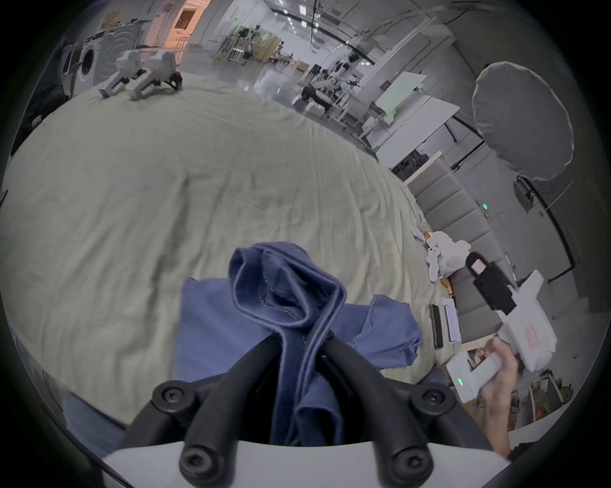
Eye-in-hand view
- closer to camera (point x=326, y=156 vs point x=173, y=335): Point x=173, y=335.
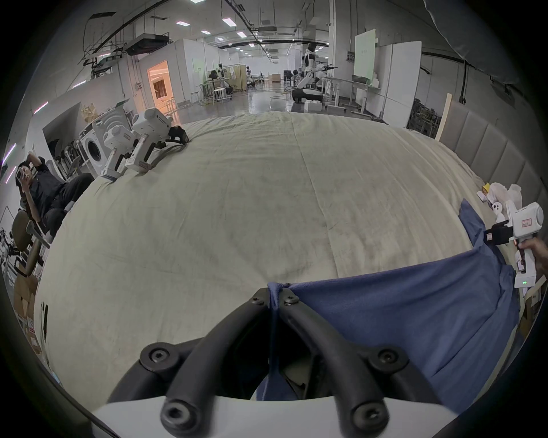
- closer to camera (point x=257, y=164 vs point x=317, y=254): Point x=317, y=254.
